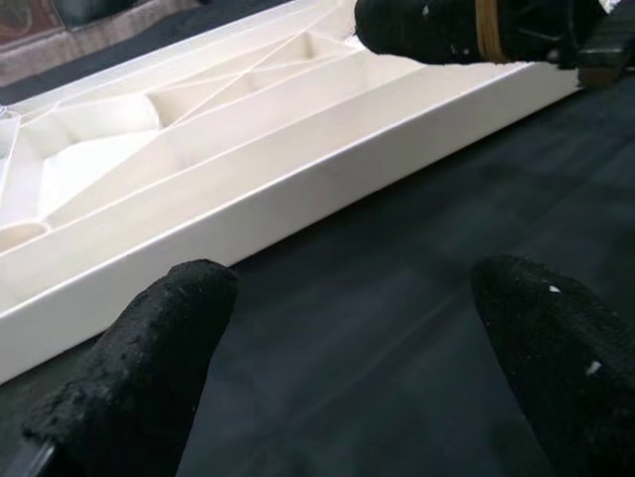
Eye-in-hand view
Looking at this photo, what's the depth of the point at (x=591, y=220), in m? That's 0.194 meters.
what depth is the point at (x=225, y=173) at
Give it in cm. I'd say 20.3 centimeters.
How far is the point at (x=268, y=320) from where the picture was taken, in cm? The camera is 19.3 centimeters from the point at (x=268, y=320).
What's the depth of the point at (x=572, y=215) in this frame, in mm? 199 millimeters from the camera.
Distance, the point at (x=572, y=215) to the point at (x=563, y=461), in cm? Straight line: 16.2 centimeters.
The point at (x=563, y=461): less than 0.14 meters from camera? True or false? true
